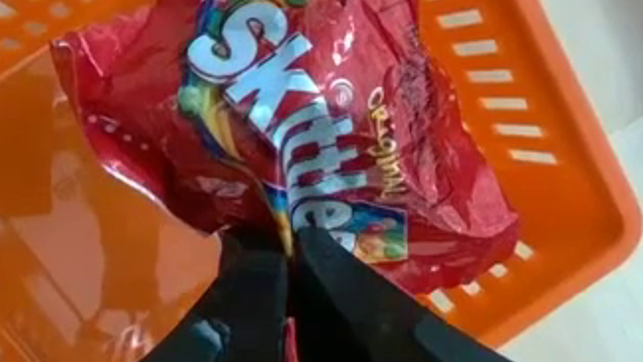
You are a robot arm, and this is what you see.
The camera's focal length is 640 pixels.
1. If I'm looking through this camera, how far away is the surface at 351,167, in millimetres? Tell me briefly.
Seen from the camera, the surface at 351,167 lies at a depth of 109 mm.
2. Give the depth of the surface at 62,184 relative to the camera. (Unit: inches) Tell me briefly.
The surface at 62,184 sits 6.2 in from the camera.
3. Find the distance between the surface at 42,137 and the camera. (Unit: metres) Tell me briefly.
The surface at 42,137 has a depth from the camera of 0.154 m.
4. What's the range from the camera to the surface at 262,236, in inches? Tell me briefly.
Along the camera's viewing axis, the surface at 262,236 is 4.1 in out.
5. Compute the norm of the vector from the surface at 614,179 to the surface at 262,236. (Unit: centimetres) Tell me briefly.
The distance separating the surface at 614,179 and the surface at 262,236 is roughly 7.7 cm.
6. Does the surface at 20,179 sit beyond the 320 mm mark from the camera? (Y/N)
N
